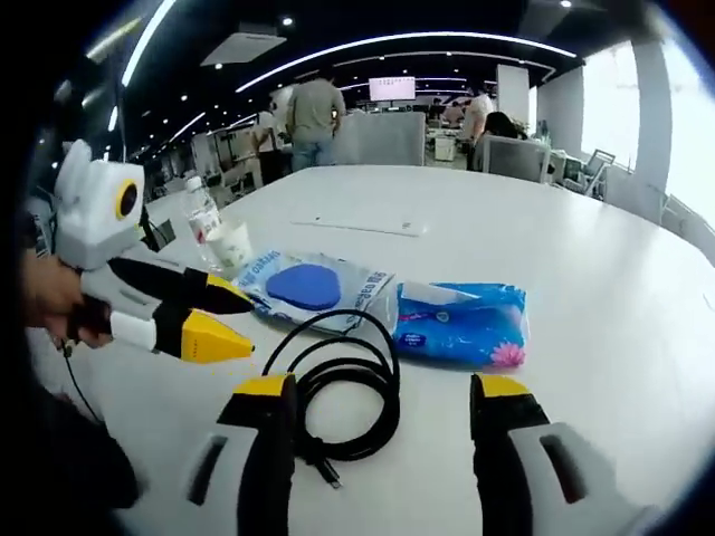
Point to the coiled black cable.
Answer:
[340,385]

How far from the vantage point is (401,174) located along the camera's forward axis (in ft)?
2.718

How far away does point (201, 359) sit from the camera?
10.6cm

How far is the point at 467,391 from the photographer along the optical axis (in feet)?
0.613

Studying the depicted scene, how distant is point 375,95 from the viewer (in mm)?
2884

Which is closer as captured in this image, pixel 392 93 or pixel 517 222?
pixel 517 222

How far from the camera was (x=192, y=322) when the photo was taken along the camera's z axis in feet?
0.348

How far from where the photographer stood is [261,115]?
2493 millimetres

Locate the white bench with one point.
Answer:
(581, 239)

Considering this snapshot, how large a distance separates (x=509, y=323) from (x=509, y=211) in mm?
415

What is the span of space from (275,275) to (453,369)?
0.882 ft

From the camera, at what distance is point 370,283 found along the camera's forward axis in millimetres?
290

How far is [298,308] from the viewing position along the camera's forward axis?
0.274 m

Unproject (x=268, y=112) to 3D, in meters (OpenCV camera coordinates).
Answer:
(-1.557, -2.280, 2.522)

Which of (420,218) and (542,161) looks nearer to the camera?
(420,218)

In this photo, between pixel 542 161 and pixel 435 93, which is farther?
pixel 435 93

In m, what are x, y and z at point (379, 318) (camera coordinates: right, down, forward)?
(0.001, 0.053, 0.269)

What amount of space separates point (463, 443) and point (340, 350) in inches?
6.03

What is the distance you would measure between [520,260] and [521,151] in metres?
1.408
